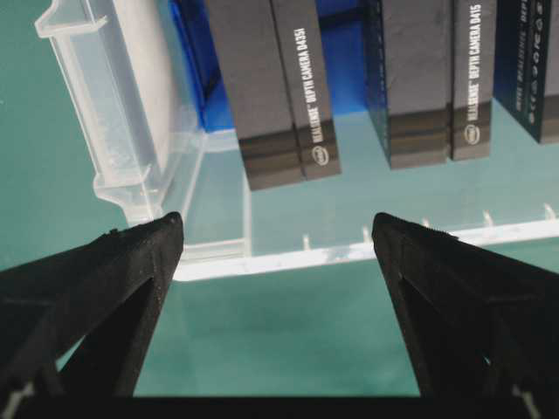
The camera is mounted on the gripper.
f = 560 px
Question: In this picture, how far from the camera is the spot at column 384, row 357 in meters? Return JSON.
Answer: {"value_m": 0.539}

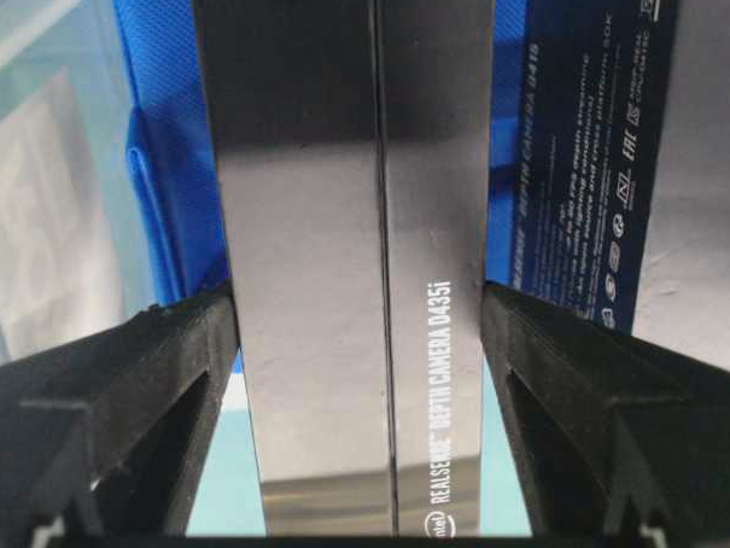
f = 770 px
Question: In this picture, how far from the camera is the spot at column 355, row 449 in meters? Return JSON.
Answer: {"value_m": 0.166}

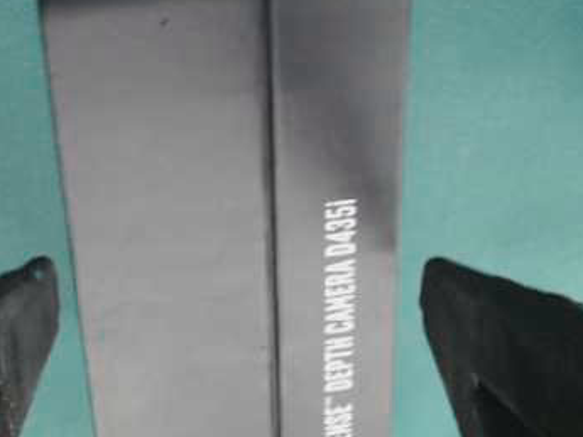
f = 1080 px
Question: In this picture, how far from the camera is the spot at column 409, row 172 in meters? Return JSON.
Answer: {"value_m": 0.270}

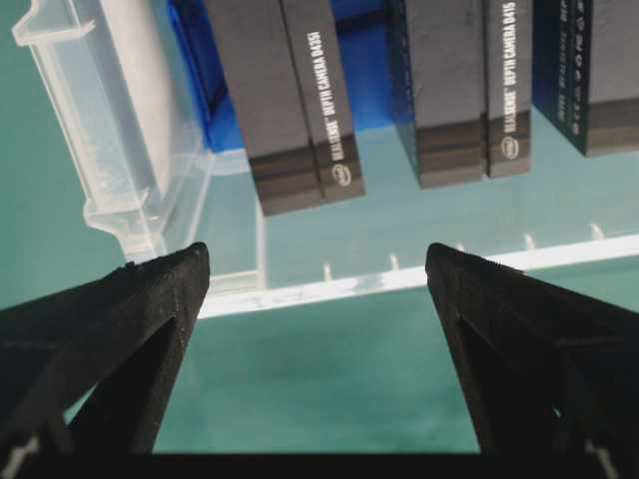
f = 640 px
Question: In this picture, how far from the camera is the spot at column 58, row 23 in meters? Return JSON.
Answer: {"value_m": 0.225}

